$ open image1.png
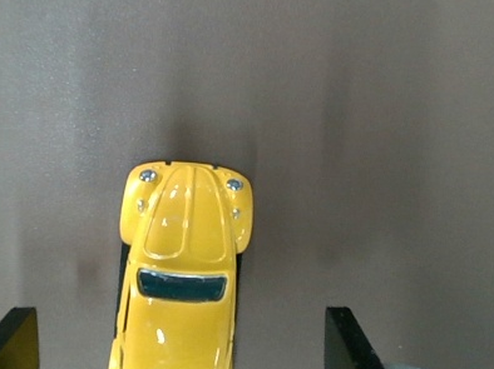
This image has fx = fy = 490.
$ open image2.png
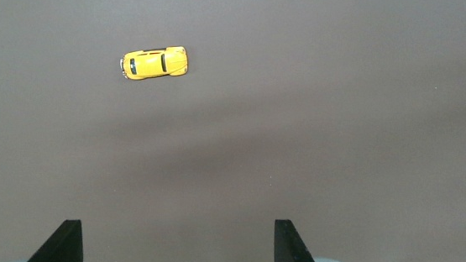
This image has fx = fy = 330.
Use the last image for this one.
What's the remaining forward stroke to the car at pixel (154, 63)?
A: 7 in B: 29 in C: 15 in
C
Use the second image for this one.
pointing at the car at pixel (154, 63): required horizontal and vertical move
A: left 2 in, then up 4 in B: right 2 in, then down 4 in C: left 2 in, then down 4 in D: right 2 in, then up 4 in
A
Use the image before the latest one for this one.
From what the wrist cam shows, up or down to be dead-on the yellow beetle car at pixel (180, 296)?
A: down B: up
B
